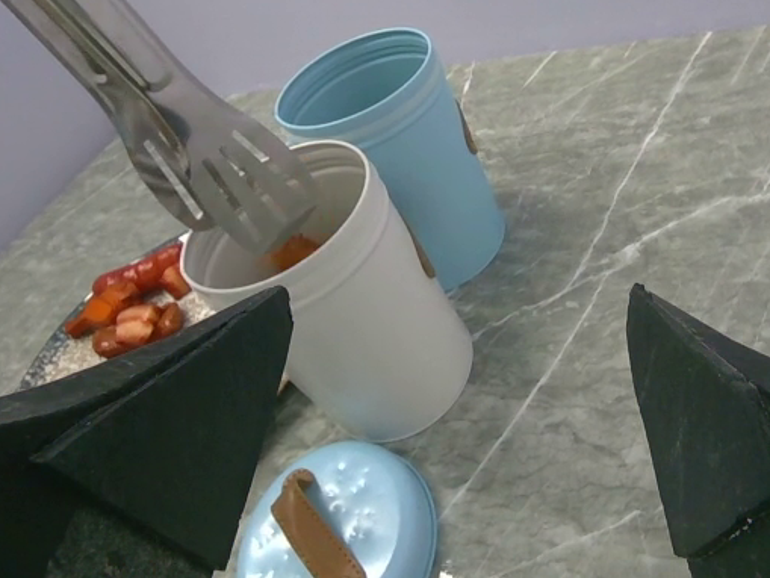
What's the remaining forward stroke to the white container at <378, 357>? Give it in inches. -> approx. 2.7 in
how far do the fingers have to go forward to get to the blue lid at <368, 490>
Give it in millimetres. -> approx. 13 mm
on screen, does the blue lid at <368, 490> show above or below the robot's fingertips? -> below
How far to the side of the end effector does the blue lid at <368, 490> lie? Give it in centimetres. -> left: 5.2 cm
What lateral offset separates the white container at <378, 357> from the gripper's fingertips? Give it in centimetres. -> left: 4.6 cm
